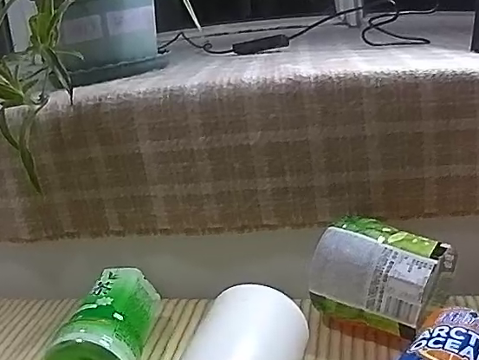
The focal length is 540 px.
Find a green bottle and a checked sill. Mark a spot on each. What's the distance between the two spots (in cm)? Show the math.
Green bottle: at (102, 351), depth ≈ 35.1 cm
Checked sill: at (260, 147), depth ≈ 44.7 cm
Offset across the image ≈ 19.4 cm
Depth offset = 44.7 − 35.1 = 9.6 cm
Total distance = √(offset across the image² + depth offset²) = √(19.4² + 9.6²) = 21.6 cm
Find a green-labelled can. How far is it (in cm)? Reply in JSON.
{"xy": [382, 274], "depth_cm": 36.6}
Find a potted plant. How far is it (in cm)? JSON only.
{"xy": [100, 18], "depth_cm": 55.7}
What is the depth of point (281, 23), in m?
1.148
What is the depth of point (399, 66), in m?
0.419
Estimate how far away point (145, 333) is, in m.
0.415
